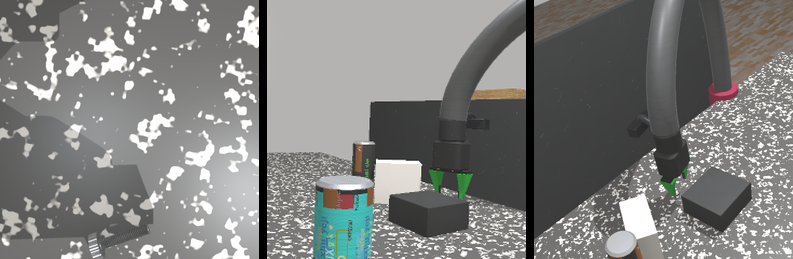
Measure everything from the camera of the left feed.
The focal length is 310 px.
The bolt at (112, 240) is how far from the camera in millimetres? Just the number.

168

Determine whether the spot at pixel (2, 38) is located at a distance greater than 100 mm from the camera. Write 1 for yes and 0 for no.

1

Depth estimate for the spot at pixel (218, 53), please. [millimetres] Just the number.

171

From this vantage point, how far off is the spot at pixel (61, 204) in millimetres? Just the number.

177

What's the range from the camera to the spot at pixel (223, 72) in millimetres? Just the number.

171

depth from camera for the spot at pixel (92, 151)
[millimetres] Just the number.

175

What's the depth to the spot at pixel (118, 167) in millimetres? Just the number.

175

